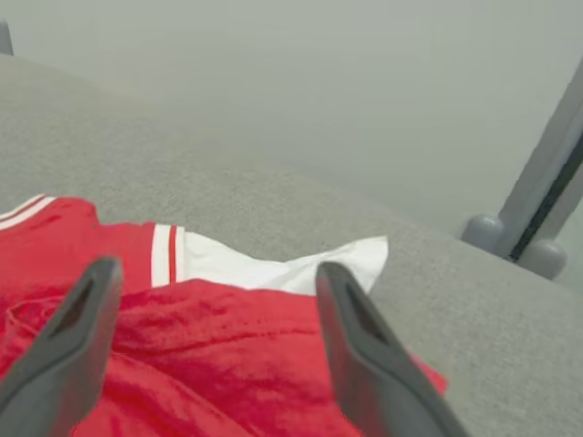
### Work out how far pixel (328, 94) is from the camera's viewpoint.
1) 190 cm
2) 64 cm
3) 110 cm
2) 64 cm

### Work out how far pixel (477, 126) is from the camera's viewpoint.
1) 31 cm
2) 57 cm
2) 57 cm

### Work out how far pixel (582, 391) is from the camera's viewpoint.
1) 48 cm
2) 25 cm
2) 25 cm

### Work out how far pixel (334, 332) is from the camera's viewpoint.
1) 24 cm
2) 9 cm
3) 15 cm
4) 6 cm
2) 9 cm

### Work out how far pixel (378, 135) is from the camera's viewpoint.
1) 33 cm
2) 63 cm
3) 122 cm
2) 63 cm

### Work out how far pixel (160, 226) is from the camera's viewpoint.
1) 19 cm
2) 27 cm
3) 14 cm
2) 27 cm

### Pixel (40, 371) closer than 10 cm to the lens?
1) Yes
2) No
1) Yes

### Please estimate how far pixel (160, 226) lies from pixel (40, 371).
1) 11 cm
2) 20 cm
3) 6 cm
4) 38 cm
2) 20 cm

